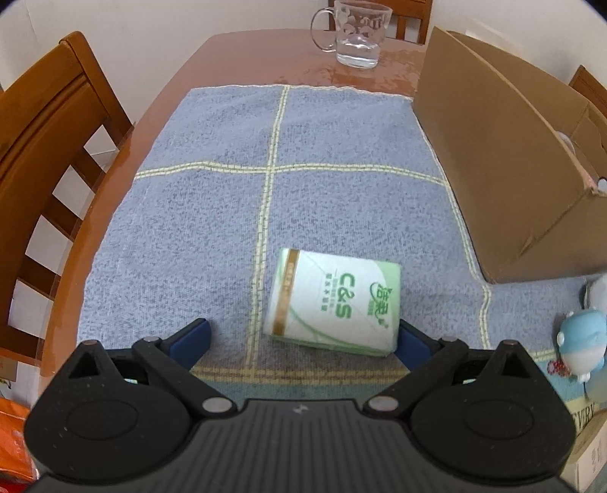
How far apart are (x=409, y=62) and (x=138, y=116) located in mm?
1222

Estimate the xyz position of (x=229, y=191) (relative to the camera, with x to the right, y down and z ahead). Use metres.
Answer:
(-0.051, -0.046, 0.197)

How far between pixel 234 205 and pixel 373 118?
16.2cm

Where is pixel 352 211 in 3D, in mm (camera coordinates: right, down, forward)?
(36, -30, 189)

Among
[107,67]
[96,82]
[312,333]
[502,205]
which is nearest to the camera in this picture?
[312,333]

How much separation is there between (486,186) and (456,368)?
141 millimetres

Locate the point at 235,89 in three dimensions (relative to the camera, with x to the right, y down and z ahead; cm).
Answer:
(-7.4, -19.1, 28.0)

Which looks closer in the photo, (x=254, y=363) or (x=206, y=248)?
(x=254, y=363)

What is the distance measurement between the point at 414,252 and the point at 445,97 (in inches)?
5.67

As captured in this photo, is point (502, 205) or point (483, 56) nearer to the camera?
point (502, 205)

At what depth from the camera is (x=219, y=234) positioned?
17.8 cm

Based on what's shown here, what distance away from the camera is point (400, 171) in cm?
20.9

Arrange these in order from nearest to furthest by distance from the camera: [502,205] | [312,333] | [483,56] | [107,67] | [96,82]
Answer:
[312,333]
[502,205]
[483,56]
[96,82]
[107,67]

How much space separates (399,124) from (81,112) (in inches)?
15.50

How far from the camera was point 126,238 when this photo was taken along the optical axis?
172mm

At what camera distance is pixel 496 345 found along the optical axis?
0.144 metres

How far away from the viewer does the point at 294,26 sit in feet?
2.542

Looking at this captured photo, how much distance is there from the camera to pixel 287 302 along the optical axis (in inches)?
4.91

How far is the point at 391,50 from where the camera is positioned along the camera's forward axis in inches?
15.06

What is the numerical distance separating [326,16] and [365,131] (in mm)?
870

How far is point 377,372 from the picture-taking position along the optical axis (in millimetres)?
137

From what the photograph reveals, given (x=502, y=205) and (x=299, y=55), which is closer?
(x=502, y=205)

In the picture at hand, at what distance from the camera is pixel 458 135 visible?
0.185 m
